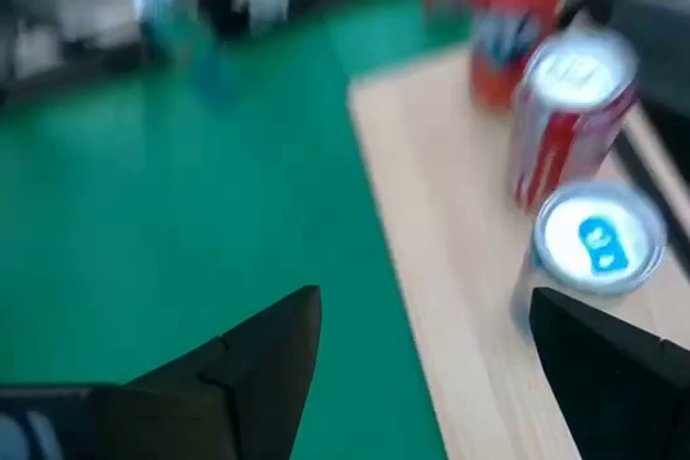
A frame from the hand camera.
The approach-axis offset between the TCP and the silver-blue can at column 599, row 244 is 7.6 cm.
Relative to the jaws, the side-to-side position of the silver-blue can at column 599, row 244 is 8.3 cm right.
